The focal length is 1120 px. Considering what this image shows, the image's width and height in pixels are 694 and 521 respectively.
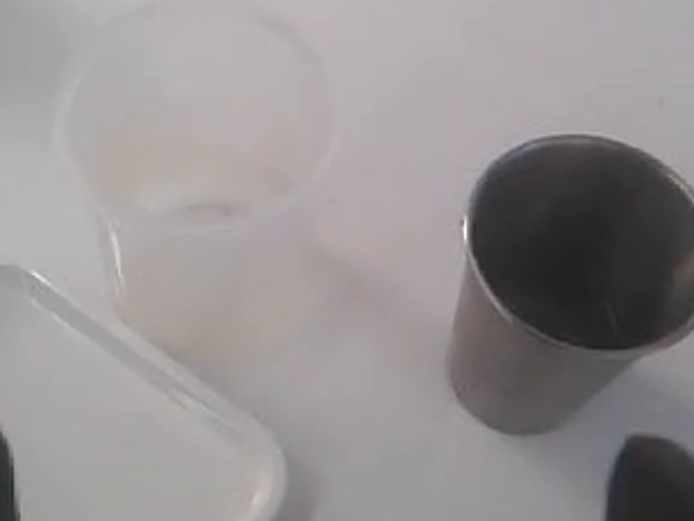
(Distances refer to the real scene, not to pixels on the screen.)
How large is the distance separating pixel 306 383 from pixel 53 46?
230mm

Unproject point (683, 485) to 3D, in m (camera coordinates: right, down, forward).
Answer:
(0.031, 0.021, 0.105)

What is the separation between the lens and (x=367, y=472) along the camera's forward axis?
1.564 ft

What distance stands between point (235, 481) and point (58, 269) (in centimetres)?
13.1

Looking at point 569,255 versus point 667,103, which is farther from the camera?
point 667,103

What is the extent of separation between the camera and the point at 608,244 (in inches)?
17.37

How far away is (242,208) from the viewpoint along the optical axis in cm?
53.0

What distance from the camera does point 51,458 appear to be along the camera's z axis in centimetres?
47.0

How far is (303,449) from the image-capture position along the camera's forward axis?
1.573 feet

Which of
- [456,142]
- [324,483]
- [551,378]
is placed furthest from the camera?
[456,142]

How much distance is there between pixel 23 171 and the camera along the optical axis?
0.539 meters

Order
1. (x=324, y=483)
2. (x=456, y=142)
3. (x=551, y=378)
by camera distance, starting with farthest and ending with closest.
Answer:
(x=456, y=142) → (x=324, y=483) → (x=551, y=378)

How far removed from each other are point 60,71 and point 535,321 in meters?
0.272

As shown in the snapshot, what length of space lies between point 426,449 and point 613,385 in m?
0.090

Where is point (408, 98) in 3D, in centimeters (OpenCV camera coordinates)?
(3.1, -8.3, 57.6)

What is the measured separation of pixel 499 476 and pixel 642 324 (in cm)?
9.8

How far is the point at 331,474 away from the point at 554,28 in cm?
27.8

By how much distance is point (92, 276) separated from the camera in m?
0.514

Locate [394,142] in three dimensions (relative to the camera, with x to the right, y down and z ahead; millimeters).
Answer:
(24, -59, 562)

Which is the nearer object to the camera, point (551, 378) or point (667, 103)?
point (551, 378)

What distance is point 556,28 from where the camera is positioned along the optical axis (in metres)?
0.607

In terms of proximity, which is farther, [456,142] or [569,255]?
[456,142]

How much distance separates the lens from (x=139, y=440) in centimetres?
47.6
